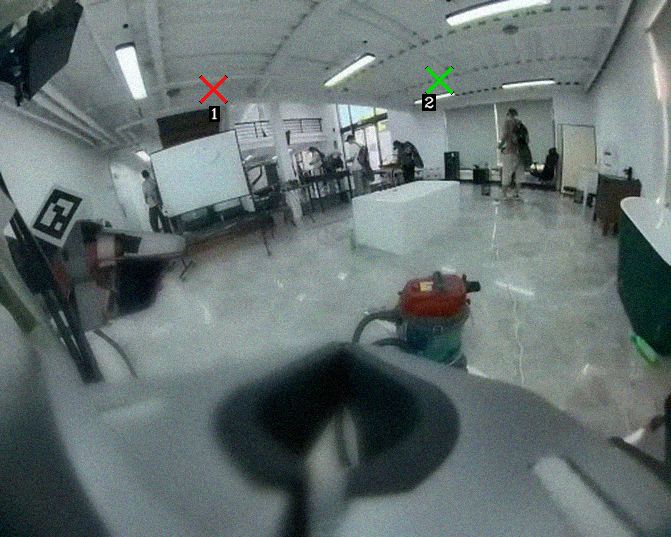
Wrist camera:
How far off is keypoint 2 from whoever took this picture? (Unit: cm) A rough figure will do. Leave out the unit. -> 328
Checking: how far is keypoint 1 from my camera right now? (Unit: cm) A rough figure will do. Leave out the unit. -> 246
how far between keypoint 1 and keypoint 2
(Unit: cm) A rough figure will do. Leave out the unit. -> 510
